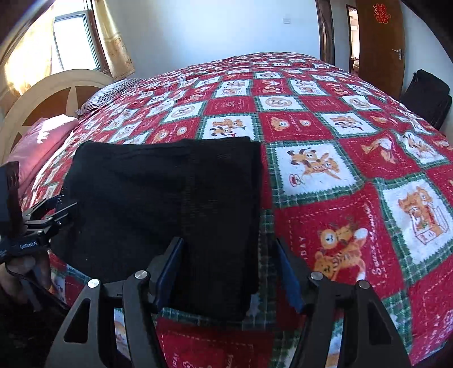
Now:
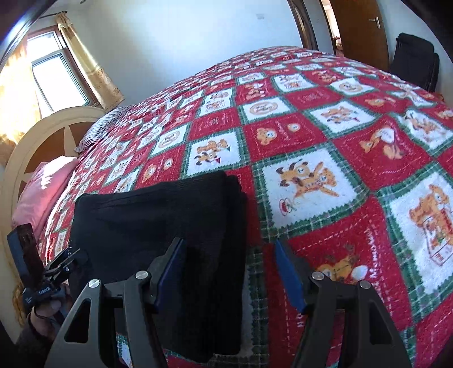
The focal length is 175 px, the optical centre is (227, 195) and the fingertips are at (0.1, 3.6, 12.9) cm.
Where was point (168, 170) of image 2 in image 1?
[182, 136]
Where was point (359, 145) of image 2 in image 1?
[360, 147]
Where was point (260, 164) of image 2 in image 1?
[274, 145]
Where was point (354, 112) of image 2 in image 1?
[359, 123]
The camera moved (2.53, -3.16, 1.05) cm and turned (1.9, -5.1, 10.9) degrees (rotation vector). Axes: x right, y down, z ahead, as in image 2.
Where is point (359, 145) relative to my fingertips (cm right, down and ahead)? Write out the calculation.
Match in image 1: (360, 147)
Lens distortion: too large to triangulate
Depth: about 13.7 cm
Right of the camera: about 13.5 cm
Down from the camera: about -5.1 cm
Offset = (right, down, depth) - fingertips = (13.5, -5.1, 13.7) - (0.1, 3.6, 12.9) = (13.4, -8.7, 0.8) cm
Would the fingertips close on that exact spot? no
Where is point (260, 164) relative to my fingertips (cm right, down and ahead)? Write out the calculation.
Match in image 1: (274, 145)
Lens distortion: too large to triangulate
Depth: about 18.5 cm
Right of the camera = (x - centre x) * depth / focal length = (260 - 227) * 18.5 / 175 = 3.5 cm
Down from the camera = (y - centre y) * depth / focal length = (164 - 195) * 18.5 / 175 = -3.3 cm
Offset = (right, down, depth) - fingertips = (3.5, -3.3, 18.5) - (0.1, 3.6, 12.9) = (3.4, -6.9, 5.6) cm
Would the fingertips close on that exact spot? no
